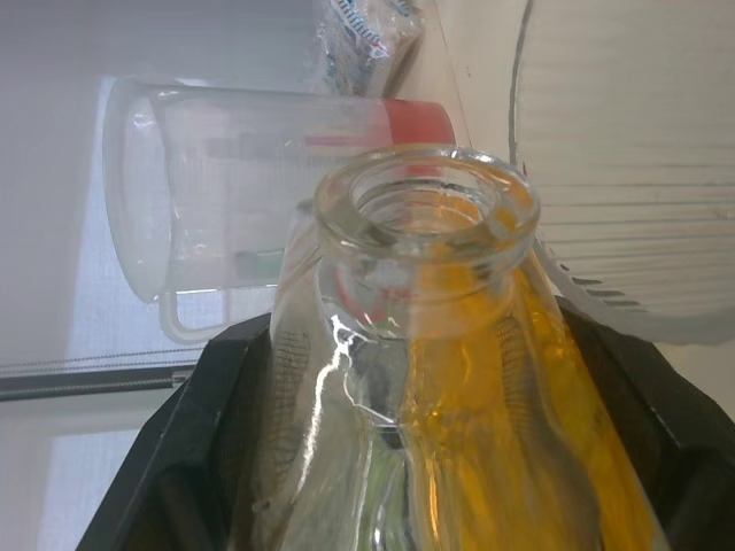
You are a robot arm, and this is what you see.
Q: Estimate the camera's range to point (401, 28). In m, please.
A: 0.412 m
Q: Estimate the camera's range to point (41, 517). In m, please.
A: 0.553 m
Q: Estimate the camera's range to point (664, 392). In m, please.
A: 0.066 m
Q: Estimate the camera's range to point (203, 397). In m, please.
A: 0.064 m
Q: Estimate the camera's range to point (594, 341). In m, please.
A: 0.075 m
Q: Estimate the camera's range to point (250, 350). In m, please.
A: 0.073 m
